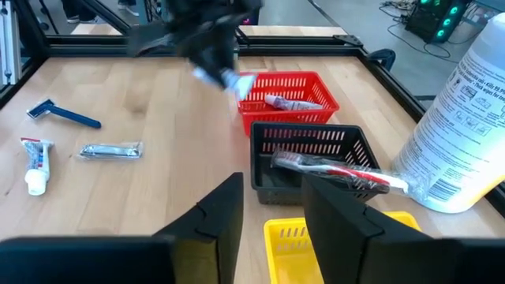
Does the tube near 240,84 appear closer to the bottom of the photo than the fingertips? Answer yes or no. No
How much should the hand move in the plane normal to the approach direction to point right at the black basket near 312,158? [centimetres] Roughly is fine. 7cm right, 8cm down
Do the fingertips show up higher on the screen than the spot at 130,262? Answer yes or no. Yes
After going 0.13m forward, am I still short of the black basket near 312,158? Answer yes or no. Yes
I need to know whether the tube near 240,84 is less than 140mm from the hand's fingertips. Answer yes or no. No
